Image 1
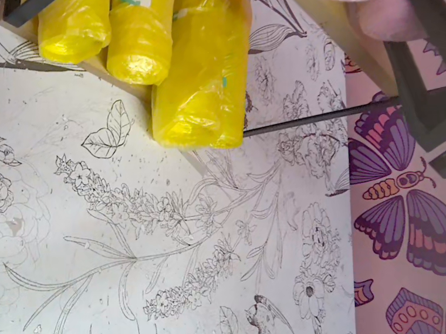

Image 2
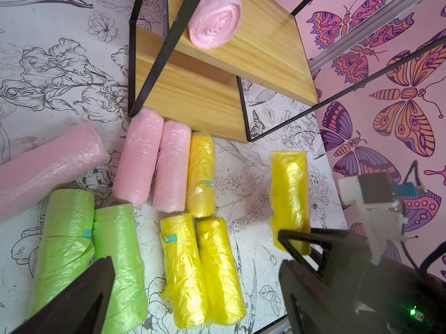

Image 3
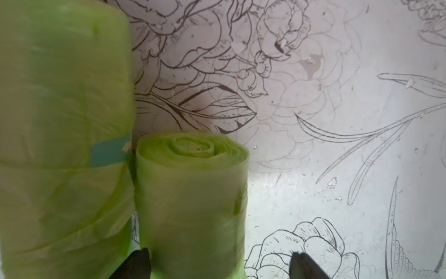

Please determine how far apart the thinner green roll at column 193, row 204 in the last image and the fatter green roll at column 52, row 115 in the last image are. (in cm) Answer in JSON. {"result_cm": 5.4}
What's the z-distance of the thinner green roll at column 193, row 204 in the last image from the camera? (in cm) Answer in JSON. {"result_cm": 8.4}
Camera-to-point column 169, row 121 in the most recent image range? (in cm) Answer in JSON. {"result_cm": 12.2}
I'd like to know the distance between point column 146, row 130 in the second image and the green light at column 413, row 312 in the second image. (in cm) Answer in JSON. {"result_cm": 35.1}
